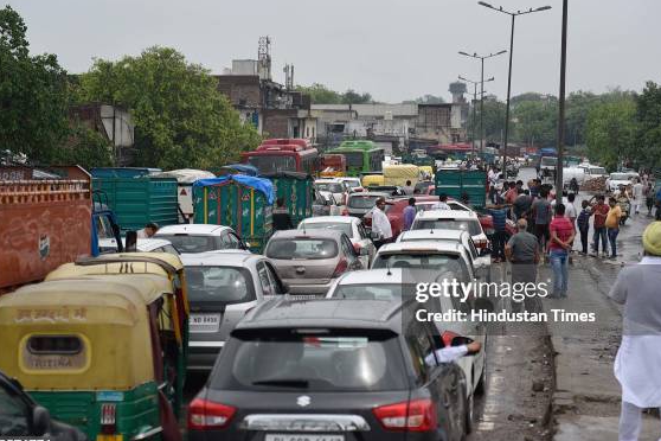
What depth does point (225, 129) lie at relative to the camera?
55.8 meters

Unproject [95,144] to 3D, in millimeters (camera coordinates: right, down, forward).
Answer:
(-7596, -2468, 37662)

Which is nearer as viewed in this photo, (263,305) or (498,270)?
(263,305)

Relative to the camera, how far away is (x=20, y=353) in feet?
28.3

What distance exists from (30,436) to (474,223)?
58.7 ft

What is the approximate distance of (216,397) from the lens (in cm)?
721

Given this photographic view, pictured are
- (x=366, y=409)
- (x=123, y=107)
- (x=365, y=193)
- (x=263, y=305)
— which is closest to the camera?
(x=366, y=409)

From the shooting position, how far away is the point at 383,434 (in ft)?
23.0

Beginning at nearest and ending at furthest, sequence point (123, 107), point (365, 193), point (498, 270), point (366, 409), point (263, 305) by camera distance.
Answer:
point (366, 409), point (263, 305), point (498, 270), point (365, 193), point (123, 107)

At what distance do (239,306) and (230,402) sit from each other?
5744mm

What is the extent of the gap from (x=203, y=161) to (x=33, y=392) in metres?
45.9

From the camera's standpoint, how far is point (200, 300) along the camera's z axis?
507 inches

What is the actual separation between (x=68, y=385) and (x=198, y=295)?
4527mm

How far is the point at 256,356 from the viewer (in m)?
7.35

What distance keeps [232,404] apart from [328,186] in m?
39.2

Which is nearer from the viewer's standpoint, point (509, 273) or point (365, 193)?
point (509, 273)

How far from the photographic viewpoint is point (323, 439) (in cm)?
703

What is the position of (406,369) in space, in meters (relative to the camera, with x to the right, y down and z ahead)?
(0.48, 0.93, 7.26)

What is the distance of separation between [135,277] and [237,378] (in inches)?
118

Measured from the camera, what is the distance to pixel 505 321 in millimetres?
18425

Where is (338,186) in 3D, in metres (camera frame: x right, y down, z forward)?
(0.31, -1.35, 46.69)

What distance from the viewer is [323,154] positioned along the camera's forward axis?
64.3 m
